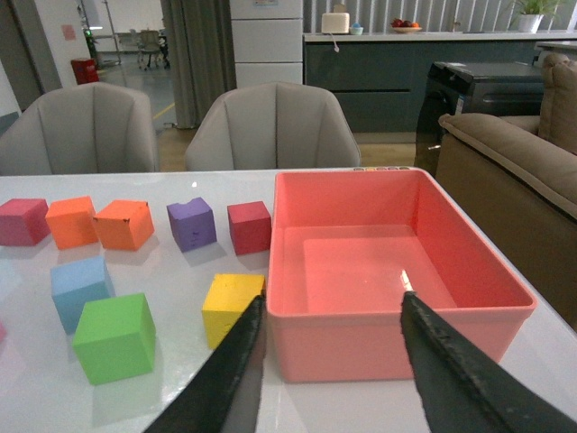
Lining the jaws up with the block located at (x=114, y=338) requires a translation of 18.0 cm left and 20.6 cm down.
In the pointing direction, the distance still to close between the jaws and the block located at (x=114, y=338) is 16.9 cm.
